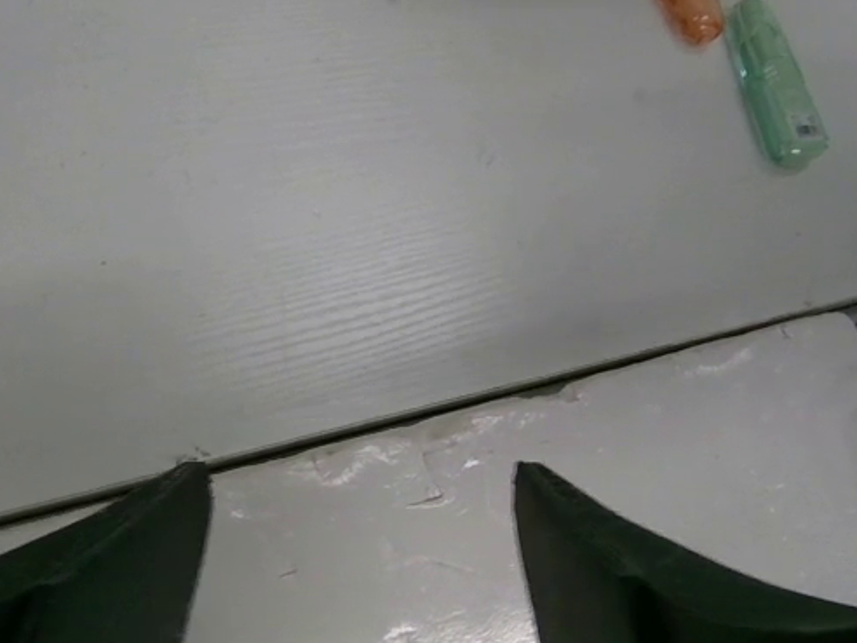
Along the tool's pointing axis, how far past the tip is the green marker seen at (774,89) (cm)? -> 22.5
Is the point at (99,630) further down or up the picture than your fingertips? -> down
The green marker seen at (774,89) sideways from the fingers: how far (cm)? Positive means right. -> 18.7
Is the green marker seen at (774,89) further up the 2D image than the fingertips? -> yes
